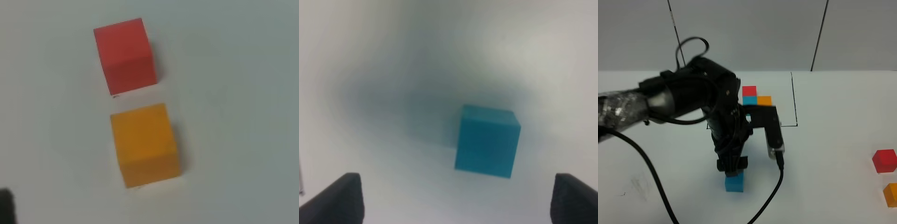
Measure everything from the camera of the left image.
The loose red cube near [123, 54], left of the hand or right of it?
left
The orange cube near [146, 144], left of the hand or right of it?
left
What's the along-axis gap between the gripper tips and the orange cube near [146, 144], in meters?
0.203m
